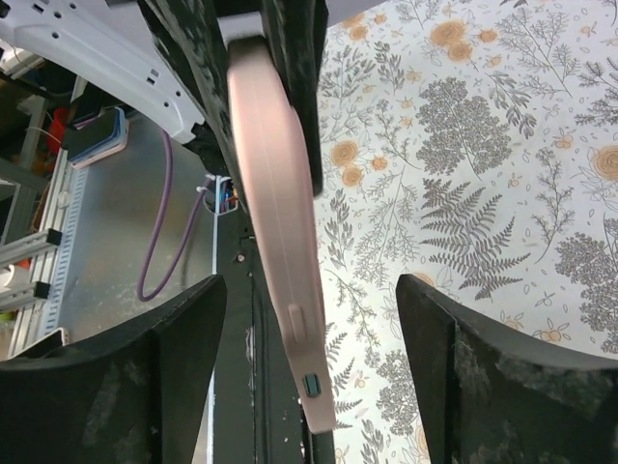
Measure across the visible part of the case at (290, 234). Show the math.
Real span: about 1.3 cm
Opposite edges: (257, 240), (315, 230)
Span in pixels = sqrt((315 - 257)^2 + (240 - 230)^2) = 59 px
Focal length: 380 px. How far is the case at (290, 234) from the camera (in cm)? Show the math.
Distance = focal length * real span / span in pixels = 380 * 1.3 / 59 = 8.4 cm
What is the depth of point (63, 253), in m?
0.72
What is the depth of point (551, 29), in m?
0.46
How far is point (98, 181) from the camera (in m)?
0.76
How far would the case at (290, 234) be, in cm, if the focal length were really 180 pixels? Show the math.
Distance = focal length * real span / span in pixels = 180 * 1.3 / 59 = 4.0 cm
